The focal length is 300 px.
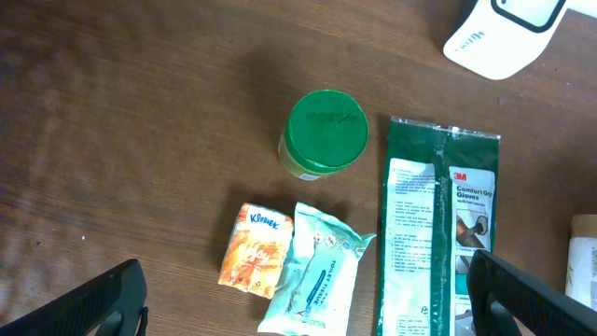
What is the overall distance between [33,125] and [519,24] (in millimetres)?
500

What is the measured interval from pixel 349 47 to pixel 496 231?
27.4 centimetres

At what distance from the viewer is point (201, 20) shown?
0.332 m

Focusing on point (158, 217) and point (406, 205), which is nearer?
point (158, 217)

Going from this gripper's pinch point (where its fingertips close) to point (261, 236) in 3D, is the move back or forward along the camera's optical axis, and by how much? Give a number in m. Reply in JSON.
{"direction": "forward", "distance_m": 0.181}

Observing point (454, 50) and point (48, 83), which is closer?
point (48, 83)

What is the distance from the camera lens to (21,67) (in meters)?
0.294

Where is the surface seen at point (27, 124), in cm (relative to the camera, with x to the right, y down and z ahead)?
(-25.9, -4.2, 28.6)

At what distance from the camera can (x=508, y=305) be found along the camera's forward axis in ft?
0.228

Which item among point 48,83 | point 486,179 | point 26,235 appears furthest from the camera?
point 486,179

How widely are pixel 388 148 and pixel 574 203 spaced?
0.249 metres

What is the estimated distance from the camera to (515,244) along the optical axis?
0.347 meters

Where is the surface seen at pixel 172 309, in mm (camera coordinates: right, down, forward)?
(-118, 131, 280)

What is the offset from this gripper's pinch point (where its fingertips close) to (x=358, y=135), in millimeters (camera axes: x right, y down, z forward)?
(49, -60, 150)

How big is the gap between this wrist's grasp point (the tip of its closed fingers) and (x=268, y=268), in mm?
189

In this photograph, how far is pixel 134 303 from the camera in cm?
8.5

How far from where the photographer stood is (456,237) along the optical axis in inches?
12.62

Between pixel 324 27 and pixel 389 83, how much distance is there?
0.101 meters

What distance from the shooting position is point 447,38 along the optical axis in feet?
1.241

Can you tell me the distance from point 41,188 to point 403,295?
36.4 cm

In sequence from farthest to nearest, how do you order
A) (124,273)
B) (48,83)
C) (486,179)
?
(486,179), (48,83), (124,273)

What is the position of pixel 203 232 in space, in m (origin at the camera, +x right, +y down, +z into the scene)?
(-0.093, 0.063, 0.295)

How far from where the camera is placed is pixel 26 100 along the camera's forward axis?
290 mm

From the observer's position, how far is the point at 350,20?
14.22 inches

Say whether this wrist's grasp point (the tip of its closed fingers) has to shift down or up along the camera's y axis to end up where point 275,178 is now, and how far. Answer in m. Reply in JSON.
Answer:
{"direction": "up", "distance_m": 0.023}

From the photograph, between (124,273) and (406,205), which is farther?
(406,205)

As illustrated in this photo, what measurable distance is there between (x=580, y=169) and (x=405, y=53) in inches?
10.51
